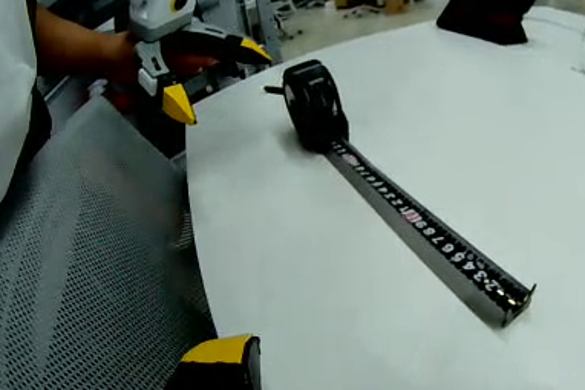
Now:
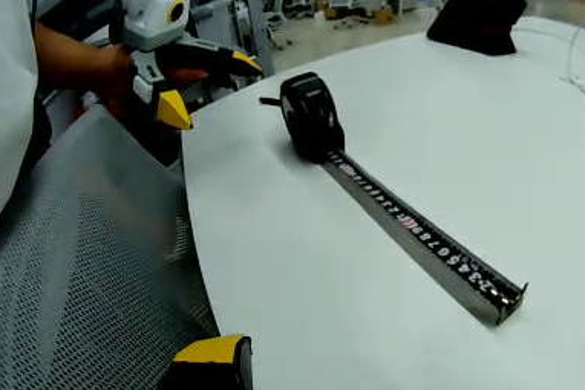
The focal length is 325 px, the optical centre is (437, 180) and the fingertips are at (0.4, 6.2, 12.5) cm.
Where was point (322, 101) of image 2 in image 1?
[325, 89]
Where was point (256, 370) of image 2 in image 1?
[262, 370]
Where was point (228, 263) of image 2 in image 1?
[231, 257]
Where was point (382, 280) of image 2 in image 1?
[385, 276]
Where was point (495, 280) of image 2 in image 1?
[501, 280]
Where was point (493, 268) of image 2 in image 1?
[500, 267]
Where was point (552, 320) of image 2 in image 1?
[557, 320]
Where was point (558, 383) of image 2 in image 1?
[561, 386]
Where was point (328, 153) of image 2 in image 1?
[331, 143]
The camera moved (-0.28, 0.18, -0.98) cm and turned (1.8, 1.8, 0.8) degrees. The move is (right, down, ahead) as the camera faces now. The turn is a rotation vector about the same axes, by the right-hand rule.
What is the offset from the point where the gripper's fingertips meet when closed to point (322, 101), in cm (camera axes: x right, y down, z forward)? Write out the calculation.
In image 1: (325, 89)
Lens distortion: small
With the camera's turn undone = (325, 89) rotated by (-1.8, -1.8, -0.8) degrees = (313, 101)
Parallax in x = 313 - 322 = -9 px, too small to triangulate
Depth ≈ 30.9 cm
Right of the camera ≈ -11.7 cm
Down from the camera ≈ -8.0 cm
From the fingertips = (right, down, depth) - fingertips = (-11.7, -8.0, 30.9) - (0.4, 6.2, 12.5) = (-12.1, -14.2, 18.4) cm
Between the fingers? no
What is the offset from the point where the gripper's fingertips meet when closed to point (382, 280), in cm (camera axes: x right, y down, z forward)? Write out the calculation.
In image 1: (385, 276)
Lens distortion: small
With the camera's turn undone = (385, 276) rotated by (-1.8, -1.8, -0.8) degrees = (375, 289)
Parallax in y = 289 - 280 = 9 px, too small to triangulate
Depth ≈ 20.7 cm
Right of the camera ≈ -3.7 cm
Down from the camera ≈ 6.7 cm
From the fingertips = (right, down, depth) - fingertips = (-3.7, 6.7, 20.7) - (0.4, 6.2, 12.5) = (-4.1, 0.5, 8.2) cm
Between the fingers? no
